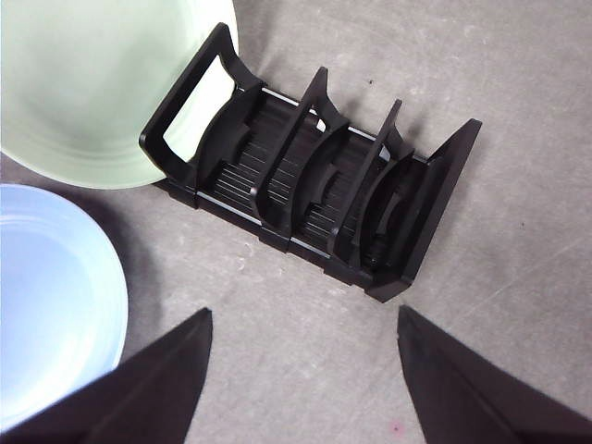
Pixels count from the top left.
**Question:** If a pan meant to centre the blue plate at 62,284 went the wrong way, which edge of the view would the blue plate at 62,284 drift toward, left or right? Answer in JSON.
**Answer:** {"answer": "left"}

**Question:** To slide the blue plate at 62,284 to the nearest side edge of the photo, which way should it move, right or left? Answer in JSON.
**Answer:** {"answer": "left"}

